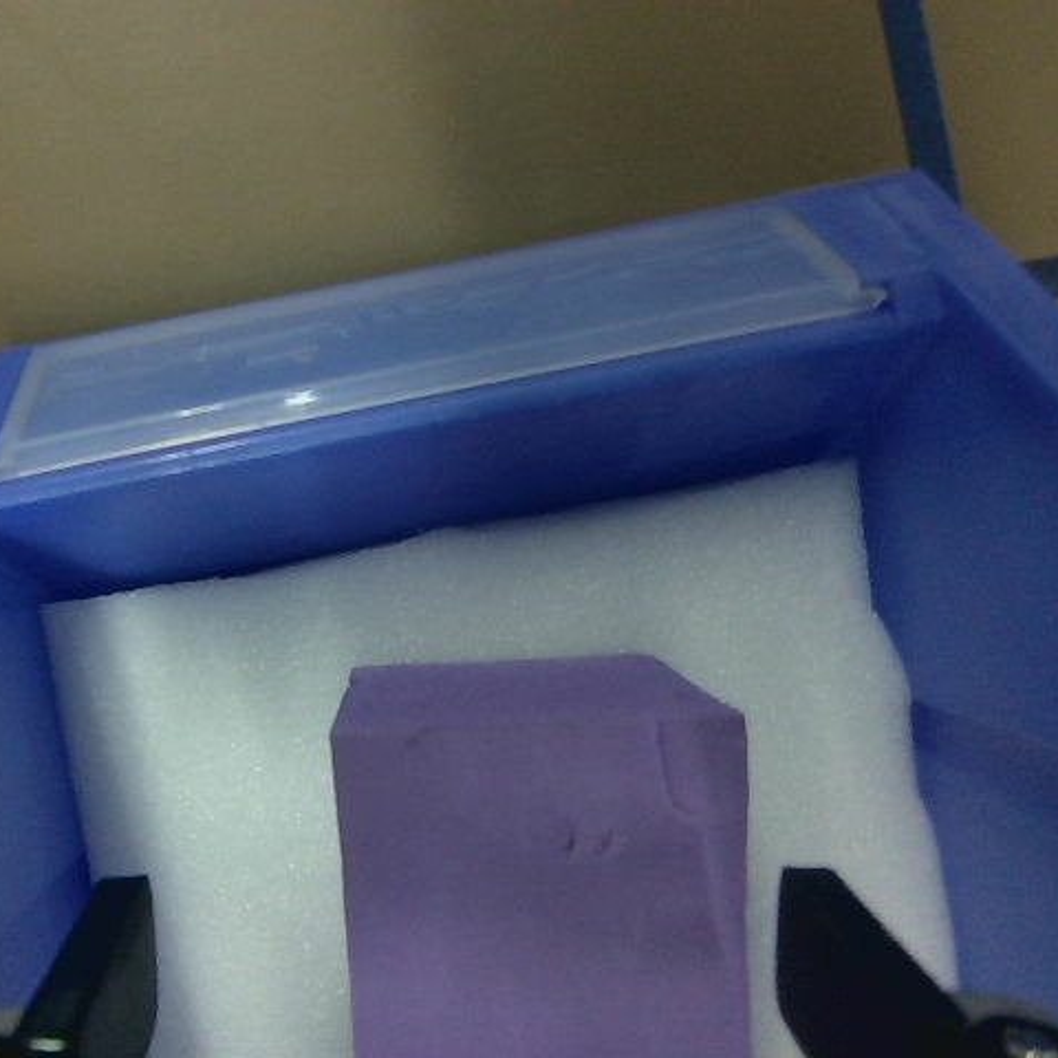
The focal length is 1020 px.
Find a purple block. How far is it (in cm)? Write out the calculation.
Pixel: (541, 814)
Edge pixels: (345, 859), (744, 855)
Size in the image = √((744 - 345)² + (859 - 855)²) = 399 px
True size ≈ 5.7 cm
Distance = focal length × true size / size in the image = 1020 × 5.7 / 399 = 14.6 cm
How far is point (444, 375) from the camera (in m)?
0.171
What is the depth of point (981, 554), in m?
0.170
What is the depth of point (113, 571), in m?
0.205
